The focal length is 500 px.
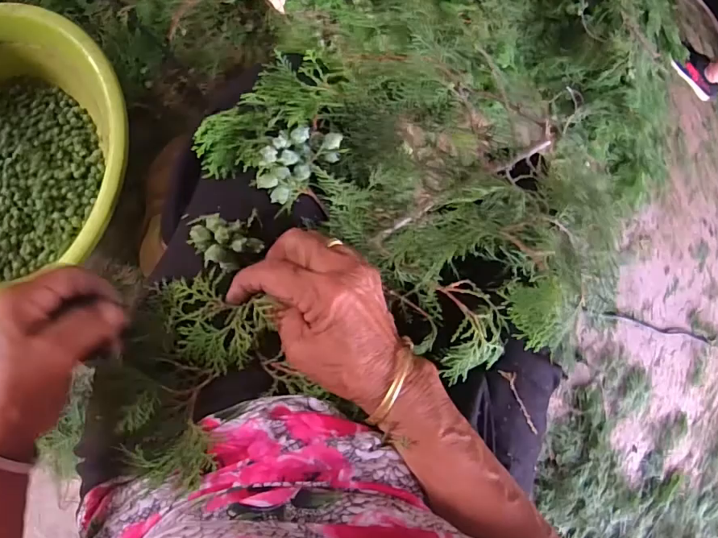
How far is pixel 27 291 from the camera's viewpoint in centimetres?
24.2

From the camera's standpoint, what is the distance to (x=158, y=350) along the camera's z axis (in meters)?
0.310

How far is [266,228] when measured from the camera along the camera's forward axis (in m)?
0.339

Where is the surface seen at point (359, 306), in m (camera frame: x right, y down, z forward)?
(0.001, 0.022, 0.298)

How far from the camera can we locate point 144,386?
27.7 cm

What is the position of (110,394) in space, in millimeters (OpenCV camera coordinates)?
(-151, 77, 271)

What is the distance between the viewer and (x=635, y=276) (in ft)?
3.356

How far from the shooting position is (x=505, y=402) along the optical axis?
381 mm

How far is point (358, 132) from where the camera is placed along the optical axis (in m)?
0.369

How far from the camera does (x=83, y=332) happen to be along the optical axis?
0.835 ft

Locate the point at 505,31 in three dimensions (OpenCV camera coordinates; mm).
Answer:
(313, -445, 850)

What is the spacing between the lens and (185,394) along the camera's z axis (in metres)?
0.303
